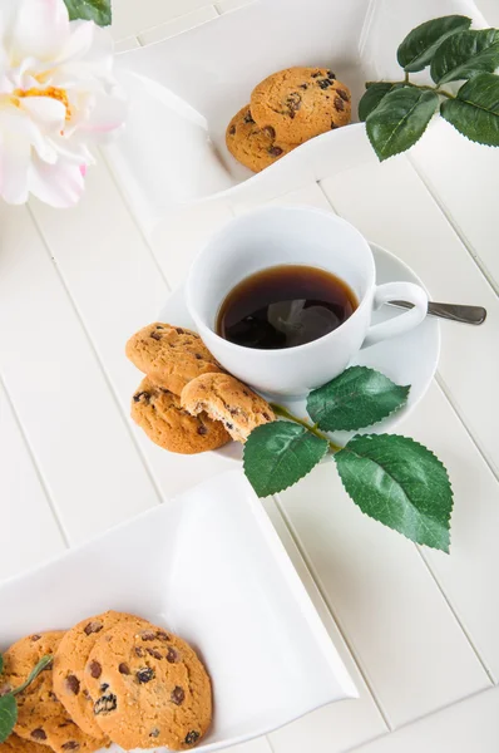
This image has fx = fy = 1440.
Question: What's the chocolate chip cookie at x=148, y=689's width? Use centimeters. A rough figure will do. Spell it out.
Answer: Six centimetres

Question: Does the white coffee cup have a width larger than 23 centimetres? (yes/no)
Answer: No

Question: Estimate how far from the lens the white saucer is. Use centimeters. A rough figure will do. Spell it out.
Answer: Seventy-two centimetres

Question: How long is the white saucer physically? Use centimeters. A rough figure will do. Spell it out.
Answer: Fourteen centimetres

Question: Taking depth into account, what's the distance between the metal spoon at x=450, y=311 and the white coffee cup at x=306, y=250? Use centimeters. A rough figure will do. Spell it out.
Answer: Eight centimetres

